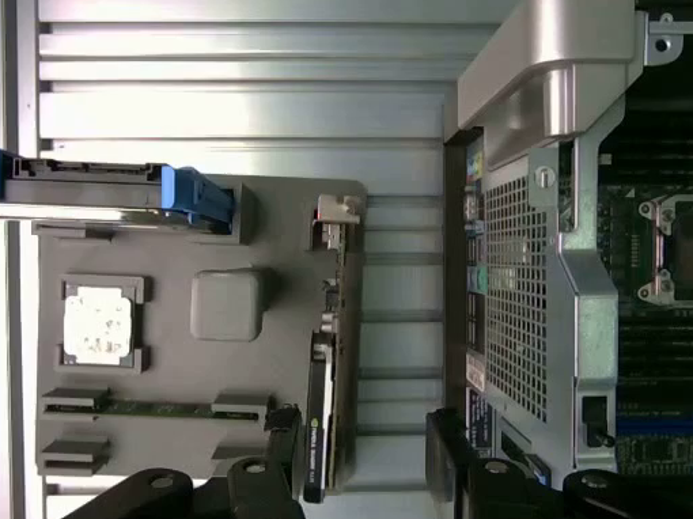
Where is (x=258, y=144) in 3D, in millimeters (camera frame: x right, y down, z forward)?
(-60, -79, 366)

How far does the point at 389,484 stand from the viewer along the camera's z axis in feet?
1.217

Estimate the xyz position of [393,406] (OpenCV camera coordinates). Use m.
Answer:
(0.032, 0.102, 0.371)

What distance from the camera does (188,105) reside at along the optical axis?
36.5cm

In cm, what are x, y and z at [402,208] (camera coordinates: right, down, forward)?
(3.9, -3.5, 37.1)

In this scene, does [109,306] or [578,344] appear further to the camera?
[109,306]

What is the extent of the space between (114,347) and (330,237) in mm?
167

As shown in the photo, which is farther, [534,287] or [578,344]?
[534,287]

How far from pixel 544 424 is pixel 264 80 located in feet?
0.903

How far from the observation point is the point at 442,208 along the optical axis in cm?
37.1

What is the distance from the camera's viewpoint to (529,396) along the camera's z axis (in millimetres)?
251

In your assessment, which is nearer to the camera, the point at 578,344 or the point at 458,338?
the point at 578,344

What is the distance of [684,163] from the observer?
0.356 metres

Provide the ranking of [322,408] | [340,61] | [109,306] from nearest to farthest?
[322,408] → [109,306] → [340,61]

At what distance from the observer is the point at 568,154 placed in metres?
0.220

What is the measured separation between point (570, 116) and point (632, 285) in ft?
0.636

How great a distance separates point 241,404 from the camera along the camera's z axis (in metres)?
0.340

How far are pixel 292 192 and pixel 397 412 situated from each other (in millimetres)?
168

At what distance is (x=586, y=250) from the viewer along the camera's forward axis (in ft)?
0.719

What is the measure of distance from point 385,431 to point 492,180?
0.186 metres

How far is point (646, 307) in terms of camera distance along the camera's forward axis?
1.170 ft

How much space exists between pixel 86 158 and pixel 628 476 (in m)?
0.428

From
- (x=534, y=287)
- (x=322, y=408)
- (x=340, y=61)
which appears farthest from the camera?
(x=340, y=61)
